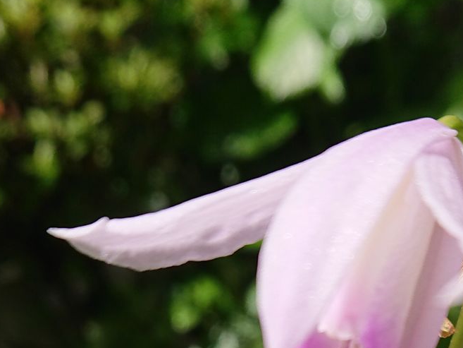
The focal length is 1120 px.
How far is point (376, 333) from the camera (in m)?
0.133
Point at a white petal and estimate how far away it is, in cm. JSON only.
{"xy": [330, 227], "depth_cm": 12.8}
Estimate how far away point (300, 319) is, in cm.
12.7
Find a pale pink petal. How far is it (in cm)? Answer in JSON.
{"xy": [187, 224], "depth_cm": 13.4}
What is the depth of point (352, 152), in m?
0.132
